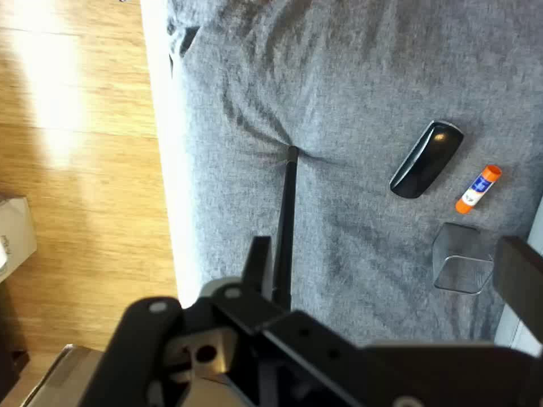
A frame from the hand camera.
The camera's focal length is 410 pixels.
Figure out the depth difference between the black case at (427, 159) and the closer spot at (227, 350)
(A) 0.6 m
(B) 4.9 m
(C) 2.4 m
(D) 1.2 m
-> A
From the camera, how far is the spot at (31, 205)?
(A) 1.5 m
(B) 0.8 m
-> A
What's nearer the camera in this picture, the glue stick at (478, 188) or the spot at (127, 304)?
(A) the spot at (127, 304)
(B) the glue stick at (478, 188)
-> B
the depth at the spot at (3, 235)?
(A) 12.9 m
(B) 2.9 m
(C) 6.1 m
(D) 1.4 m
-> D
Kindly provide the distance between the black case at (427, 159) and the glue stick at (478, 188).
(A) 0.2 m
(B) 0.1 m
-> B
